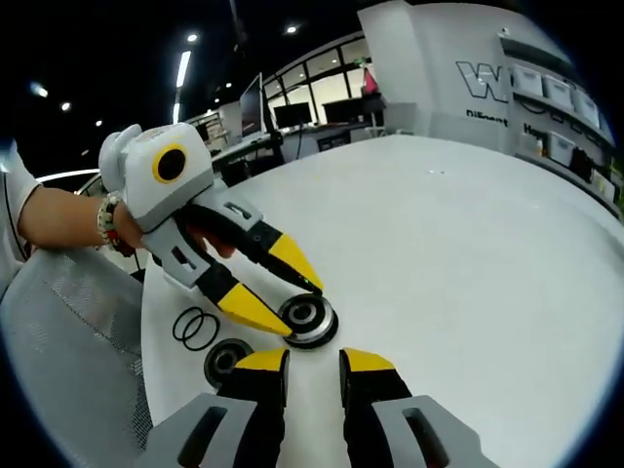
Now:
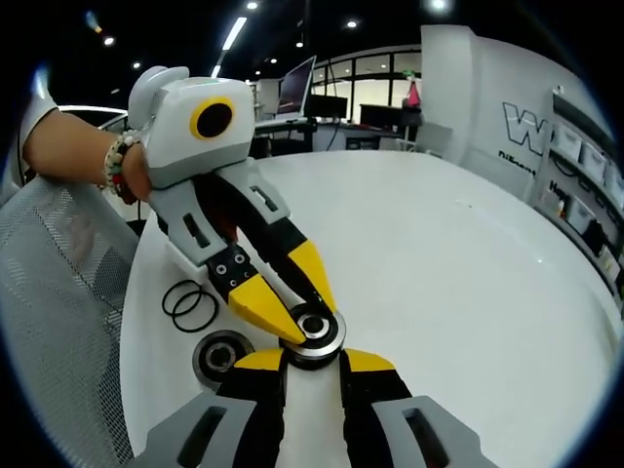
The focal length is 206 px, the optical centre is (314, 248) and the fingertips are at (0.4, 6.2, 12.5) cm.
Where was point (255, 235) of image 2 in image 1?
[241, 243]
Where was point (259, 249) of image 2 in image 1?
[248, 253]
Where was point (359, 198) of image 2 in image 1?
[332, 195]
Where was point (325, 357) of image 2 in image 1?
[316, 339]
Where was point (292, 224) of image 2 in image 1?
[267, 225]
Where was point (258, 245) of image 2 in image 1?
[246, 250]
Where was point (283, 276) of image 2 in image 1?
[272, 270]
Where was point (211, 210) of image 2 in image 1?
[192, 237]
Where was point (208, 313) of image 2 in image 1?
[211, 330]
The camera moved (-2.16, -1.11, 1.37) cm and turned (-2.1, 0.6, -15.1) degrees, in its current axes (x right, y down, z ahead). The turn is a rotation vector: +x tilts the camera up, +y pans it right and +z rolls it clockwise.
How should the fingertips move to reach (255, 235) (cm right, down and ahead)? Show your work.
Match in image 1: (241, 243)
Lens distortion: too large to triangulate
Estimated depth ≈ 13.5 cm
Right of the camera = (x − centre x) × depth ÷ focal length = (255 − 314) × 13.5 ÷ 206 = -3.9 cm
Down from the camera = (y − centre y) × depth ÷ focal length = (235 − 248) × 13.5 ÷ 206 = -0.9 cm
From the fingertips = (right, down, depth) − fingertips = (-3.9, -0.9, 13.5) − (0.4, 6.2, 12.5) = (-4.3, -7.1, 1.0) cm
Is that point where the fingertips would close? no
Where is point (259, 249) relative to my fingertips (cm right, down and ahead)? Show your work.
Match in image 1: (248, 253)
Lens distortion: too large to triangulate
Estimated depth ≈ 13.9 cm
Right of the camera = (x − centre x) × depth ÷ focal length = (259 − 314) × 13.9 ÷ 206 = -3.7 cm
Down from the camera = (y − centre y) × depth ÷ focal length = (249 − 248) × 13.9 ÷ 206 = 0.1 cm
From the fingertips = (right, down, depth) − fingertips = (-3.7, 0.1, 13.9) − (0.4, 6.2, 12.5) = (-4.1, -6.1, 1.4) cm
Is that point where the fingertips would close? no
